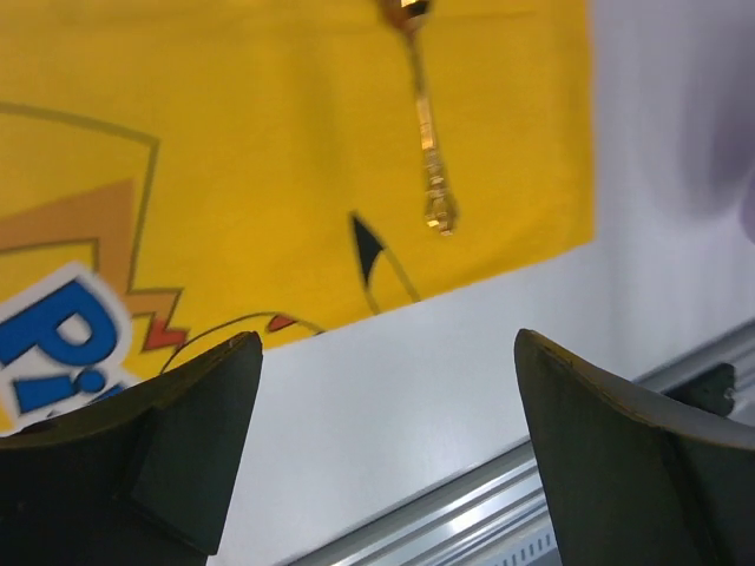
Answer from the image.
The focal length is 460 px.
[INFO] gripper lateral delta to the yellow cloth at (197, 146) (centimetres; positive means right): -11.4
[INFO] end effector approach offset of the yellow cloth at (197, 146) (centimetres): 15.7
